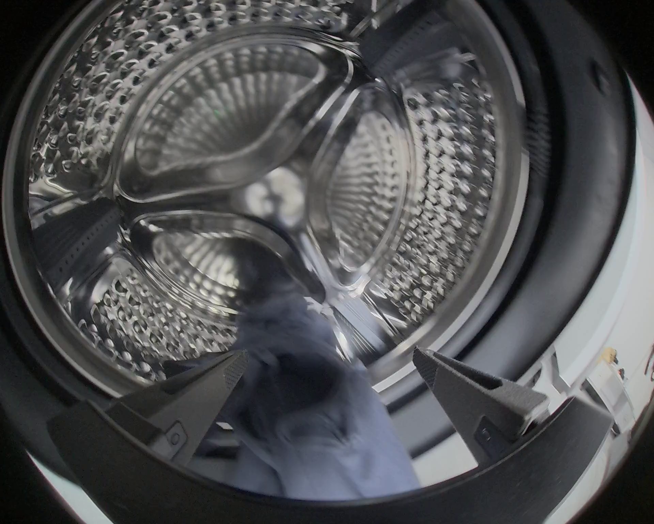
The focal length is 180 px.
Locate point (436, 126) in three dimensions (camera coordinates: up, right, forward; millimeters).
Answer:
(203, 165, 199)

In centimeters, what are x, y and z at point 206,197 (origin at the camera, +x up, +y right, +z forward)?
(8.5, -16.1, 19.9)

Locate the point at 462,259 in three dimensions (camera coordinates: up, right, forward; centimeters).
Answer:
(0.2, 20.6, 22.8)

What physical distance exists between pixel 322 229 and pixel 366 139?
16.8cm

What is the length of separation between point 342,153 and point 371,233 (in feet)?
0.573

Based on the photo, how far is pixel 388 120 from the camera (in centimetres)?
24.4

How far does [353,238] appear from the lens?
0.337 metres

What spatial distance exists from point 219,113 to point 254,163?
83mm

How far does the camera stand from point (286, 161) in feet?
0.660

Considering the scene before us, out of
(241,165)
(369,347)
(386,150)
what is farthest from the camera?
(386,150)

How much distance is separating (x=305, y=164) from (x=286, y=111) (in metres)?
0.075

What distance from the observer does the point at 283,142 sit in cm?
19.0

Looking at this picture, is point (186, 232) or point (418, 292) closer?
point (186, 232)

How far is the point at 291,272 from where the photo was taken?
0.303 metres

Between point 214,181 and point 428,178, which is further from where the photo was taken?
point 428,178

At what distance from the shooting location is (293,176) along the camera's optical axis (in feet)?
0.709

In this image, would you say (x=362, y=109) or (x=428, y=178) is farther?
(x=428, y=178)

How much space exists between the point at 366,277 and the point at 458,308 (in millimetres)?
245

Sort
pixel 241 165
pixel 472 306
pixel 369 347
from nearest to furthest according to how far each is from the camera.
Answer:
pixel 472 306
pixel 241 165
pixel 369 347

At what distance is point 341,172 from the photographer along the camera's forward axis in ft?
0.803

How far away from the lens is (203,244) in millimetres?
230

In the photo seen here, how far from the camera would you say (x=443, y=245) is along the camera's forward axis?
0.257 meters

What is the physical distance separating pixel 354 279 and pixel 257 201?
0.815 feet
